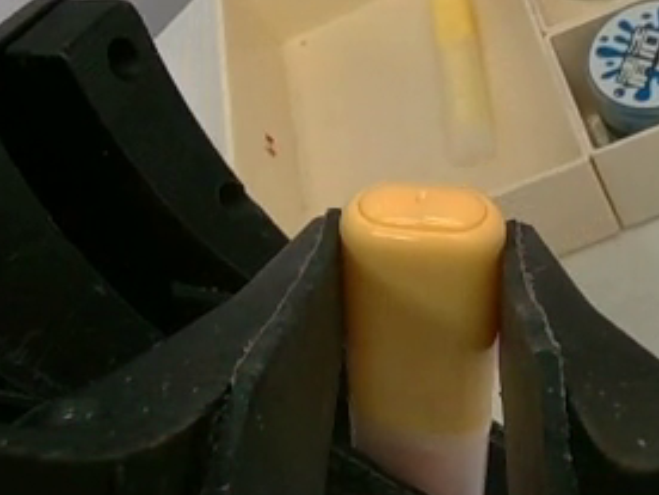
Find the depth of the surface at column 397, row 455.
The camera is 15.3 cm from the surface at column 397, row 455.
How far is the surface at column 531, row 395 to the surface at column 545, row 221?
About 34.2 cm apart.
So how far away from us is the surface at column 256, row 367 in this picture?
Somewhere near 9.1 cm.
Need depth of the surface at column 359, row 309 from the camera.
I'd estimate 13.5 cm.
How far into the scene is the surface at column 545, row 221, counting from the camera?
It's 41.4 cm away.
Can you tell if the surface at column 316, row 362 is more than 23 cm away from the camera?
No.
